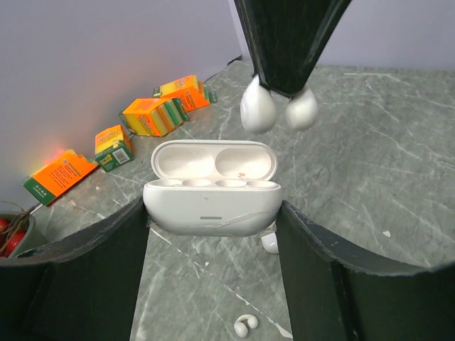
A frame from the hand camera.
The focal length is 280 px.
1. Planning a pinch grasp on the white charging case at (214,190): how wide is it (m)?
approximately 0.064 m
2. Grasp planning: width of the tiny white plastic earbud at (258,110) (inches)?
approximately 0.5 in
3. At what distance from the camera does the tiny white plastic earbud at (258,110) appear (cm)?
approximately 9.7 cm
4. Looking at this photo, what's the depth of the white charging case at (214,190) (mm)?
approximately 126 mm
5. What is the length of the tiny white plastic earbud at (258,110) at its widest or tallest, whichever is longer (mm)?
approximately 17 mm
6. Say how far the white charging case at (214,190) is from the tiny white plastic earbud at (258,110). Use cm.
approximately 4.5 cm
